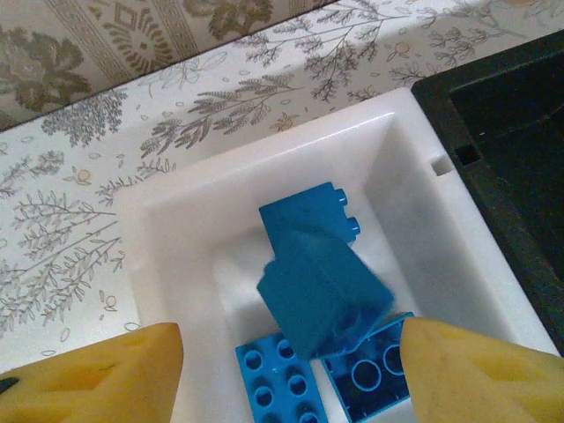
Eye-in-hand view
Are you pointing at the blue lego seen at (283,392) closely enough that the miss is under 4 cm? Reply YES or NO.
NO
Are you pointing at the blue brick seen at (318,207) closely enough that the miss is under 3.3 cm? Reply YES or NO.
YES
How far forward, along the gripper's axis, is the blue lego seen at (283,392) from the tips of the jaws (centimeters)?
3 cm
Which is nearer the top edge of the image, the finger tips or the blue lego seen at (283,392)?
the finger tips
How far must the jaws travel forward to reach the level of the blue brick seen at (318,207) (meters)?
0.08 m
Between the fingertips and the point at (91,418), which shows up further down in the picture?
the point at (91,418)
